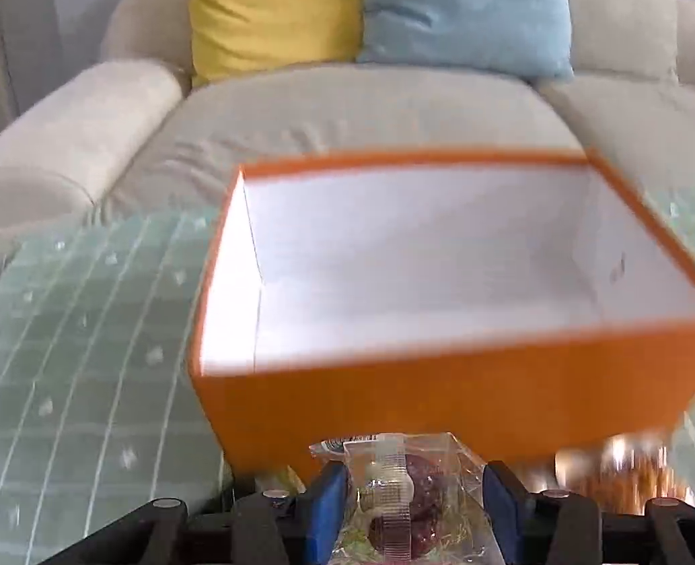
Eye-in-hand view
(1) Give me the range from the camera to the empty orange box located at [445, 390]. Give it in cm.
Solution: 22.7 cm
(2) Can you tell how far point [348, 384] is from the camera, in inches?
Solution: 8.6 in
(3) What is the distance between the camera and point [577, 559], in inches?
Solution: 2.6 in
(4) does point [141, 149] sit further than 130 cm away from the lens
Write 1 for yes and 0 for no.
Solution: 0
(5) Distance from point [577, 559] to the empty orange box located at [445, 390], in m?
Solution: 0.162 m
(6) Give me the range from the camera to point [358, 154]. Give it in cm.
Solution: 37.8 cm
